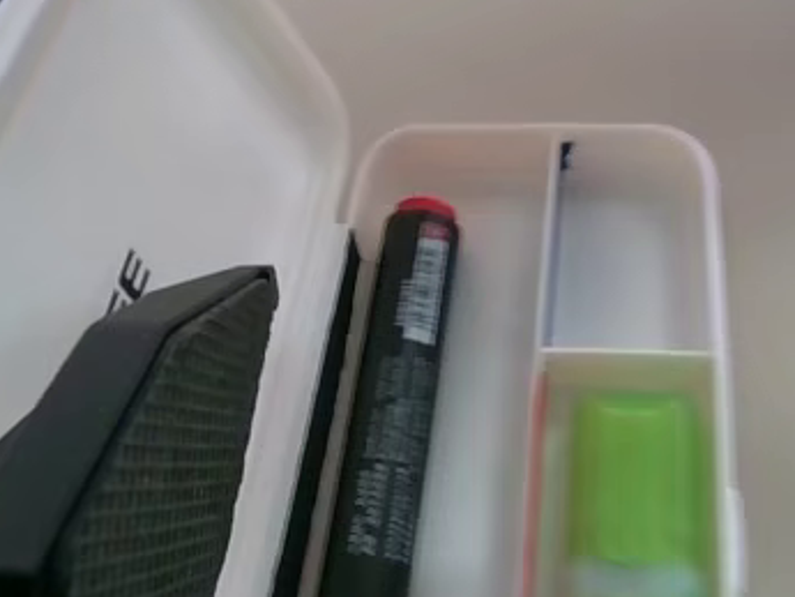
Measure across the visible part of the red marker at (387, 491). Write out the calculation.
Physical size: about 1.6 cm
Edges: (339, 483), (421, 497)
Apparent size = sqrt((421 - 339)^2 + (497 - 483)^2) = 83 px
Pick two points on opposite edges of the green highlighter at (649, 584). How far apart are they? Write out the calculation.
Physical size: about 2.5 cm
Edges: (568, 584), (703, 584)
Apparent size = 703 - 568 = 135 px
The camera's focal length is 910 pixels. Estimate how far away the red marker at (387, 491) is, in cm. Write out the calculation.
Distance from the camera = focal length * physical size / apparent size = 910 * 1.6 / 83 = 17.5 cm
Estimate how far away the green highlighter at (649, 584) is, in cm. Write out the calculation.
Distance from the camera = focal length * physical size / apparent size = 910 * 2.5 / 135 = 16.9 cm
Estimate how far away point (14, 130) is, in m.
0.132
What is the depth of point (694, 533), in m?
0.172
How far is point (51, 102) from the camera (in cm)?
14.0
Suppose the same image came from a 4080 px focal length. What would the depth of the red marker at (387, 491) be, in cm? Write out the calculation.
Distance from the camera = focal length * physical size / apparent size = 4080 * 1.6 / 83 = 78.7 cm
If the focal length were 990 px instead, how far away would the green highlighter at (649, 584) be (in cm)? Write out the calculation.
Distance from the camera = focal length * physical size / apparent size = 990 * 2.5 / 135 = 18.3 cm
